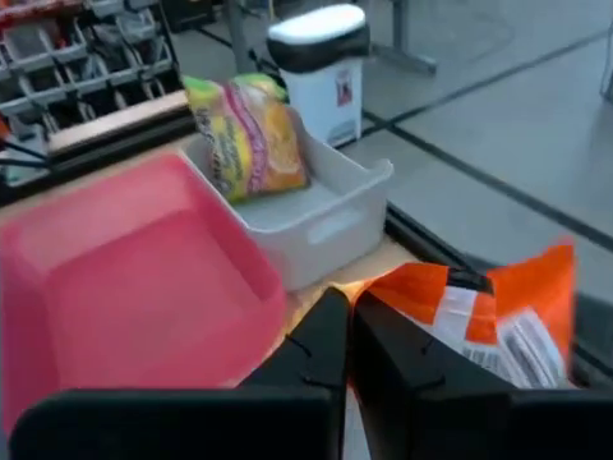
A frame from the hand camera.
dist the spot at pixel (605, 37) to the spot at pixel (271, 311) (centimeters)	361
the spot at pixel (406, 247) camera depth (centimeters)	39
measured depth of the spot at pixel (339, 247) (centimeters)	36
the spot at pixel (271, 311) camera depth (centimeters)	28
true distance the spot at pixel (406, 247) to the spot at pixel (19, 93) (centimeters)	217
